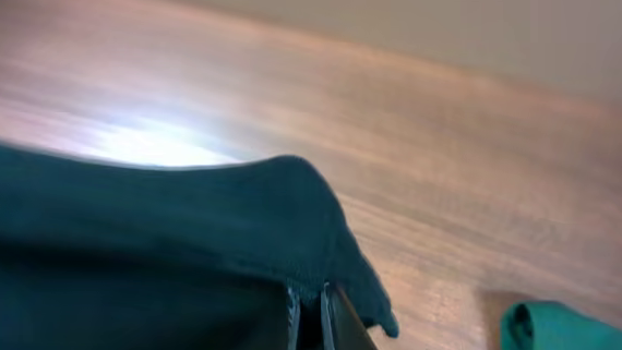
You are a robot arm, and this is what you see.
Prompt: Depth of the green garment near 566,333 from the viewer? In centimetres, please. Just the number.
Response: 30.3

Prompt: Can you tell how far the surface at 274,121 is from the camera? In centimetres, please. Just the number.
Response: 47.8

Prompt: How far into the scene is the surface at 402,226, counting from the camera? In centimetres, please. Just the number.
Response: 40.2

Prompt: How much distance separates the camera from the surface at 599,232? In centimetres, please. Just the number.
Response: 37.9

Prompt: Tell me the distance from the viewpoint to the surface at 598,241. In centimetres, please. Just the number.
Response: 37.6

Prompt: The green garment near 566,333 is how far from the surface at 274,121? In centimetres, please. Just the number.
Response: 38.5

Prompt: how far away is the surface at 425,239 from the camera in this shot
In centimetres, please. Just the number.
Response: 39.3

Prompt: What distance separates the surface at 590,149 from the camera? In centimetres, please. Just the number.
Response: 42.2

